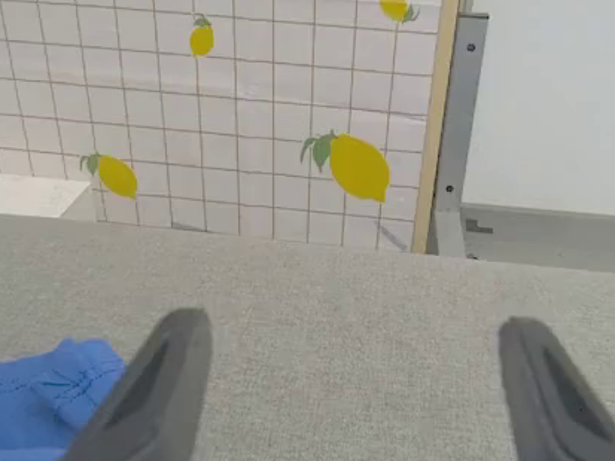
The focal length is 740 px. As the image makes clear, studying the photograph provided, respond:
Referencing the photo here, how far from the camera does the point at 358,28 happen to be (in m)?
0.89

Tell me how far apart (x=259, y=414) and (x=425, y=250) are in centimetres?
70.3

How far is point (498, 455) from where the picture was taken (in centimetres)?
31.3

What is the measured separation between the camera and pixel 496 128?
111.1 centimetres

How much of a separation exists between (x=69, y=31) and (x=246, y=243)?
1.924ft

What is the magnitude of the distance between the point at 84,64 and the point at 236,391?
72.0 centimetres

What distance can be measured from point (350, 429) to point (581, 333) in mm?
157

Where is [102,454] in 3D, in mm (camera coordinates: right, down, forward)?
(-22, 25, 80)

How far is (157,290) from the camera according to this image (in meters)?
0.42

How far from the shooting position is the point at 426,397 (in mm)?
347

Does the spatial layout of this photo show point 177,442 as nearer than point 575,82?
Yes

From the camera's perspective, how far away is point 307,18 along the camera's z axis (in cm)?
89.0

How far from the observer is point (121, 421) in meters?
0.09

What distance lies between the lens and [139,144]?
39.42 inches

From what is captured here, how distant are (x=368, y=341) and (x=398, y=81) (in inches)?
22.87

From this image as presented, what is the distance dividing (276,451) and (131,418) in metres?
0.24

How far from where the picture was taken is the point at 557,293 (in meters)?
0.45

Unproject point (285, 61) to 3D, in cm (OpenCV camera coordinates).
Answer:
(-2.5, -20.7, 91.9)

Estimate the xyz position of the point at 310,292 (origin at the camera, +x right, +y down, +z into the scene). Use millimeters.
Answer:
(3, 37, 431)
